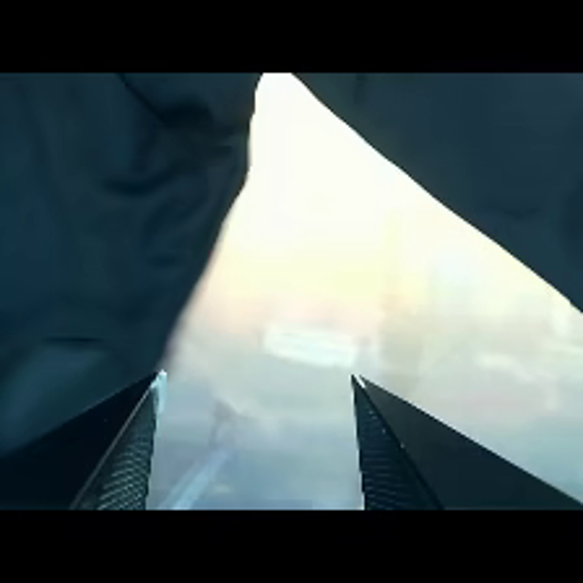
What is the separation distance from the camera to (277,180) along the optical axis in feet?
1.397

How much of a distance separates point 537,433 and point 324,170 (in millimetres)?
234

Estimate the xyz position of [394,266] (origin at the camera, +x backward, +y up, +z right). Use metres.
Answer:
(-0.416, 0.039, 0.098)

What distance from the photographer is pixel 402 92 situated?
0.382 meters

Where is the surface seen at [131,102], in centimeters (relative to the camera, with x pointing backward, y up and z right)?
(-41.4, 15.3, -8.4)

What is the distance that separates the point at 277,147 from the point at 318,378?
0.171m

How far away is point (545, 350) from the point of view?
40.3cm

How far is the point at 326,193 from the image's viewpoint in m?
0.419

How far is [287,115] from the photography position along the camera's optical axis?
0.417m

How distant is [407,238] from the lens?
41.1 cm

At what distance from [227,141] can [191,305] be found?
12.3 cm

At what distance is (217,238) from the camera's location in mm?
442

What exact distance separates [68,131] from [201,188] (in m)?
0.104

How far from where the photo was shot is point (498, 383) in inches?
16.25

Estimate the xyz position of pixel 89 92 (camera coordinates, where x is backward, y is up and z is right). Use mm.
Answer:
(-418, 161, -114)

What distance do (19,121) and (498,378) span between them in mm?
388

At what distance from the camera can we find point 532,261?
1.276 ft

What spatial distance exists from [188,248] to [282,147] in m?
0.100
